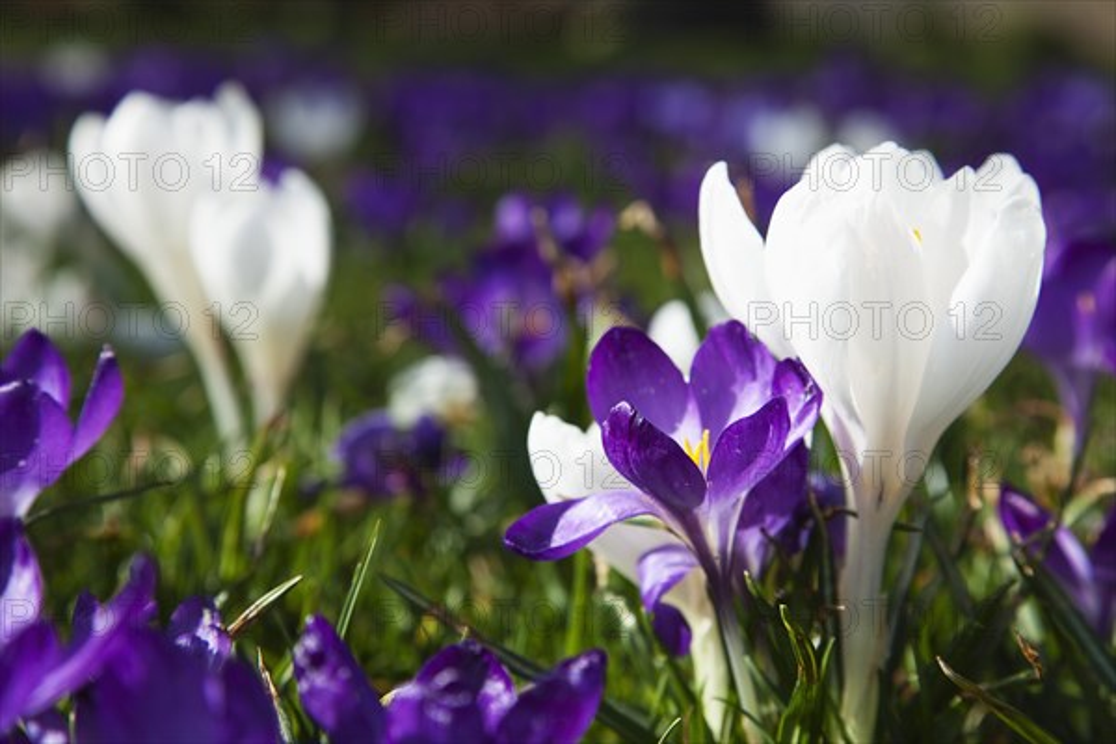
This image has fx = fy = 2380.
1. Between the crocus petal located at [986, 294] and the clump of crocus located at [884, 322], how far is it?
That's roughly 1.9 centimeters.
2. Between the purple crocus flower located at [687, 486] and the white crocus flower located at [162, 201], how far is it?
That's roughly 26.3 centimeters.
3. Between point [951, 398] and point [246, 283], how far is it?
That's roughly 24.2 centimeters.
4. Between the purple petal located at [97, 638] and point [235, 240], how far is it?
That's roughly 27.7 centimeters.
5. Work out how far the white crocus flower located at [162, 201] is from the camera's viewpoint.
65.0 centimeters, roughly.
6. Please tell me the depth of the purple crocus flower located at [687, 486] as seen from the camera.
I'd say 43.2 centimeters.
